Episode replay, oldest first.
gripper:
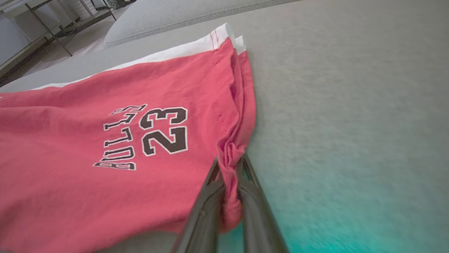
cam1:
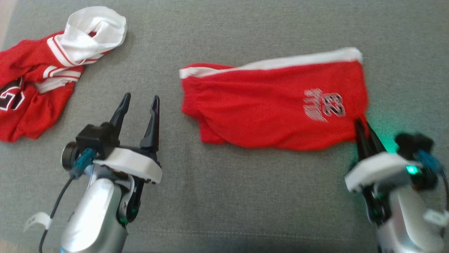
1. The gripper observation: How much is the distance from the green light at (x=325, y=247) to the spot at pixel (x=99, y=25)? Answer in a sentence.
That's roughly 115.1 inches.
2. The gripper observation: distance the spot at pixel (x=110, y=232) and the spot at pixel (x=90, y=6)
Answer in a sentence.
They're about 147.5 inches apart.
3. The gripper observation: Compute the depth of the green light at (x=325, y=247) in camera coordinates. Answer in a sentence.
The green light at (x=325, y=247) sits about 2.6 inches away.
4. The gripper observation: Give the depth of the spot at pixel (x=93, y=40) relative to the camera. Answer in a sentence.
Its depth is about 74.3 inches.
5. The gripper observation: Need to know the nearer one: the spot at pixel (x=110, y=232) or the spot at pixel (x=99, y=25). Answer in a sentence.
It's the spot at pixel (x=110, y=232).
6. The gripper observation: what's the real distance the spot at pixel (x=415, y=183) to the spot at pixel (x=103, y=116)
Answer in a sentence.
It comes to 7.4 inches.
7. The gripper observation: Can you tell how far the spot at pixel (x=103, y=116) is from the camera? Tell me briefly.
Maybe 5.4 inches.
